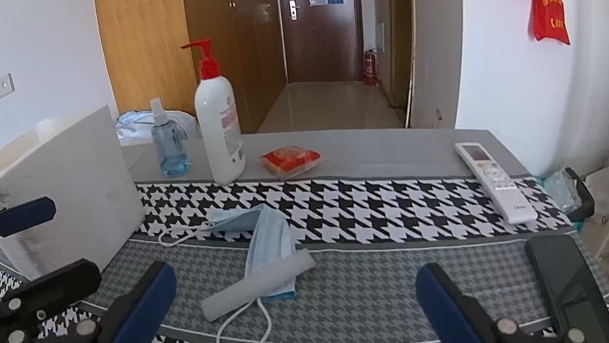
1. If you stood in front of the camera facing into its lens, which hand would be on the side of the white foam box seen at (71, 190): left or right? Answer in JSON.
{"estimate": "right"}
2. When the red packet seen at (290, 159) is pulled away from the white remote seen at (495, 181), which side of the red packet seen at (290, 159) goes last, right or left? Answer in JSON.
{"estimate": "right"}
3. If this photo were rotated 180 degrees, which side of the blue spray bottle seen at (169, 142) would the red packet seen at (290, 159) be on: left or right? Answer in JSON.
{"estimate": "left"}
4. In a depth visualization where nearer surfaces are drawn brighter, which would appear darker, the light blue face mask seen at (269, 238) or the blue spray bottle seen at (169, 142)? Answer in JSON.
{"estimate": "the blue spray bottle"}
5. Which of the pale translucent bar seen at (254, 290) or the blue spray bottle seen at (169, 142) would a ball rolled straight from the camera at constant speed hit first, if aimed at each in turn? Answer in JSON.
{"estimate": "the pale translucent bar"}
